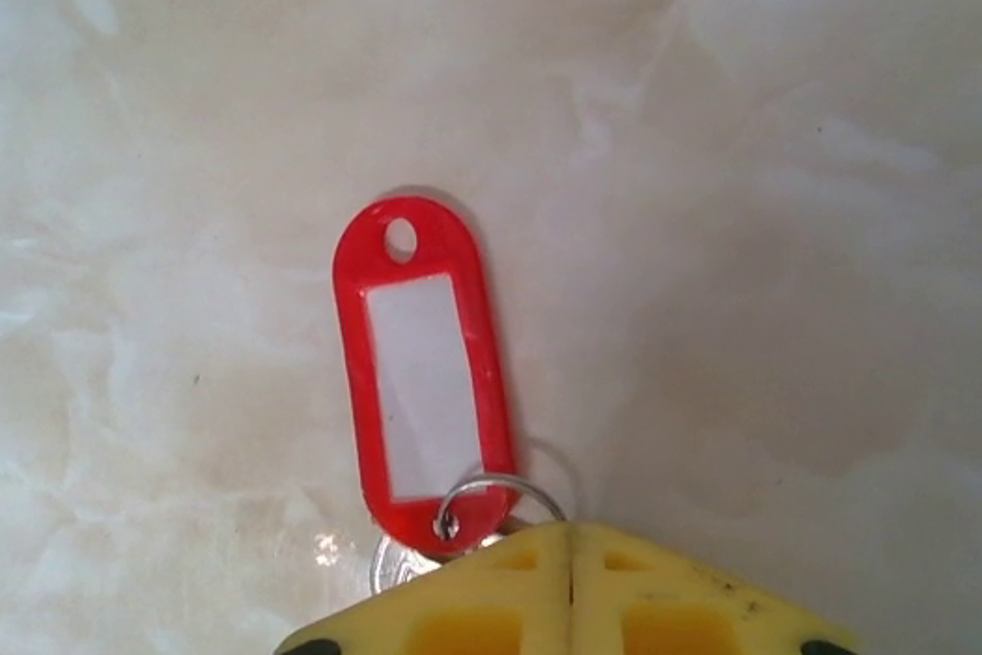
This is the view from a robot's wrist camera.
### Which way must you shift to be aligned with the red-tagged key seen at column 426, row 370: left or right?
A. right
B. left
B

### in my own camera frame should I move up or down so I'm pointing straight at the red-tagged key seen at column 426, row 370
A. up
B. down
A

### Along the approach direction, how far is the red-tagged key seen at column 426, row 370 past the fingertips?
A. 2.9 centimeters
B. 1.9 centimeters
B

